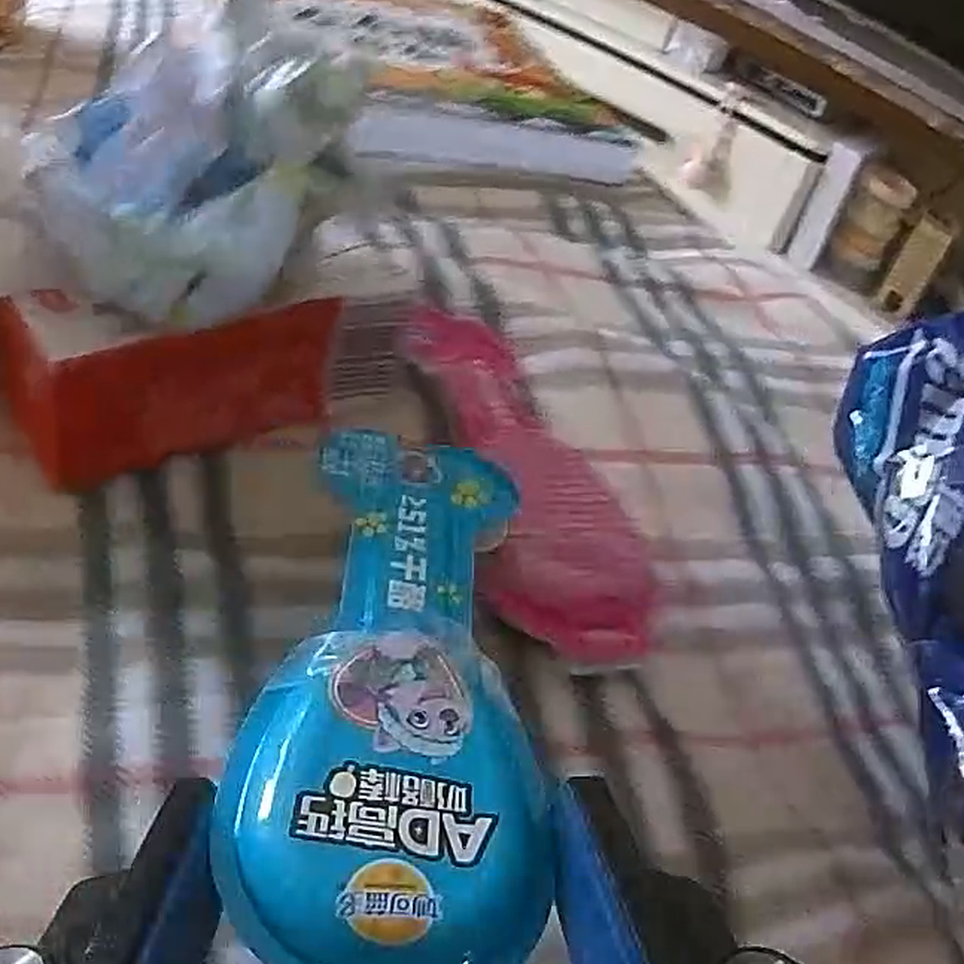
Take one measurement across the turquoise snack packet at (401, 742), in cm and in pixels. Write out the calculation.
Physical size ≈ 4.0 cm
Opposite edges: (224, 772), (523, 722)
Apparent size = √((523 - 224)² + (772 - 722)²) = 303 px
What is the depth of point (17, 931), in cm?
12.4
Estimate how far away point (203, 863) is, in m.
0.104
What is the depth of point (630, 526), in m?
0.190
